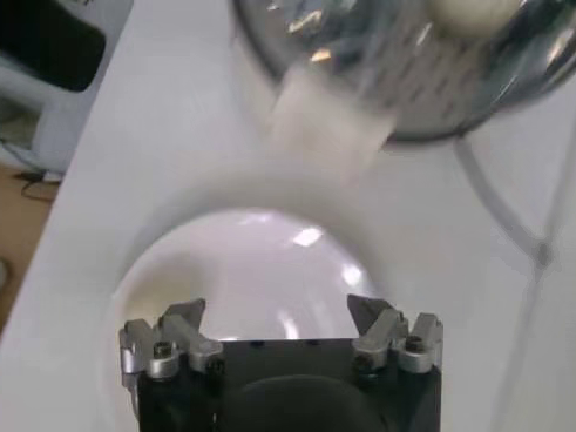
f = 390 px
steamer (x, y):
column 406, row 81
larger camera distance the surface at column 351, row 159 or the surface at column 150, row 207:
The surface at column 150, row 207.
